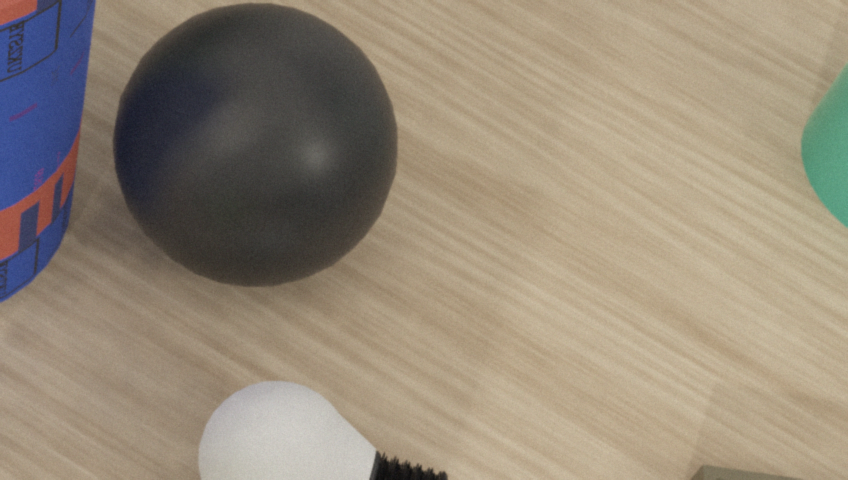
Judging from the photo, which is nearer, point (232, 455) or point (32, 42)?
point (32, 42)

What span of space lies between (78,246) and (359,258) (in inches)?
2.75

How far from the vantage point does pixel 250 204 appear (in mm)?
363

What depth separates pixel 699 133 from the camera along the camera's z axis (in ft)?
1.56

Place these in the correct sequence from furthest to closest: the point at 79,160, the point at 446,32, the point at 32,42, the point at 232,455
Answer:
the point at 446,32 → the point at 79,160 → the point at 232,455 → the point at 32,42

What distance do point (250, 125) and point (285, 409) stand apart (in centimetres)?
6.1

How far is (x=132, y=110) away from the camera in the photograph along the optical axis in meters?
0.37

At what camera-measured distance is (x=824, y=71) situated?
0.50m

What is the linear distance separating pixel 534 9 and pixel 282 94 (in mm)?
145

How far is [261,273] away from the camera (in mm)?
378

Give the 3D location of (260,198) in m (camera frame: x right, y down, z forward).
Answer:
(-0.036, -0.009, 0.363)

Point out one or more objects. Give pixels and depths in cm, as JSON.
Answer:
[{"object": "ball", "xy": [255, 144], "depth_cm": 36.0}]

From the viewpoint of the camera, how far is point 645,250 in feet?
1.47

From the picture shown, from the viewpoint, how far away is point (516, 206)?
1.458ft

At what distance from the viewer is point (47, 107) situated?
337mm

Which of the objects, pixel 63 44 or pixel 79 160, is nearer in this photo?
pixel 63 44

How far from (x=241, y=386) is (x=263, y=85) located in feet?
0.25

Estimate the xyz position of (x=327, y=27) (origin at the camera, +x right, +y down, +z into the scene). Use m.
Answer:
(-0.022, -0.049, 0.382)
